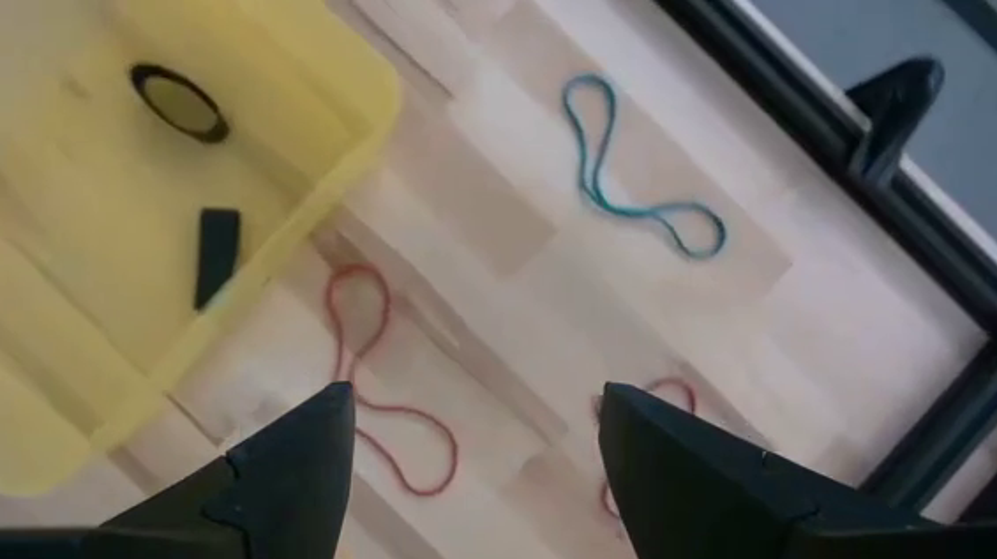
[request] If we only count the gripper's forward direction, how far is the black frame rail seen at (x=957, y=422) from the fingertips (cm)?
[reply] 18.1 cm
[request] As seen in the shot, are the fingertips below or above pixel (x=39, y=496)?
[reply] above
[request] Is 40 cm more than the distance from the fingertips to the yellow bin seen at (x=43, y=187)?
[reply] yes
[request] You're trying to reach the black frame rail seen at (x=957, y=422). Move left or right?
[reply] right
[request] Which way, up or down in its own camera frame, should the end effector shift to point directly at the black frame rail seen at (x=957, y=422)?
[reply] down
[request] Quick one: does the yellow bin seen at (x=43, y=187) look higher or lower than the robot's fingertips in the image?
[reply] higher
